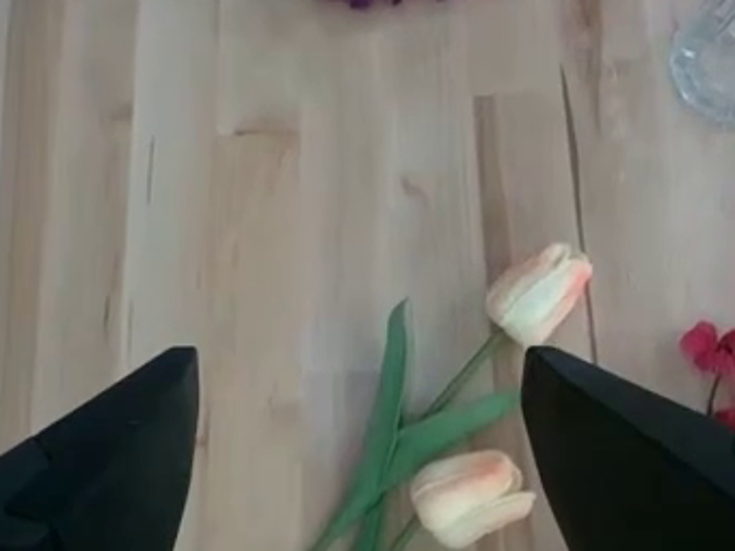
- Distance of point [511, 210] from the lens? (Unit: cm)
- approx. 34.0 centimetres
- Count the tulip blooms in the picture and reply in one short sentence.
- There are two tulip blooms.
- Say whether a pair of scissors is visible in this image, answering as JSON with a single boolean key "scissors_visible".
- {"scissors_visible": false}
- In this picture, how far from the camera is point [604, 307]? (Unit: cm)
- approx. 32.7 centimetres
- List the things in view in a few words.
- Pale tulips, red flowers, clear glass object, purple item, wooden surface, black gripper fingers
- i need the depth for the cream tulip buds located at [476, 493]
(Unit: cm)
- approx. 28.5 centimetres
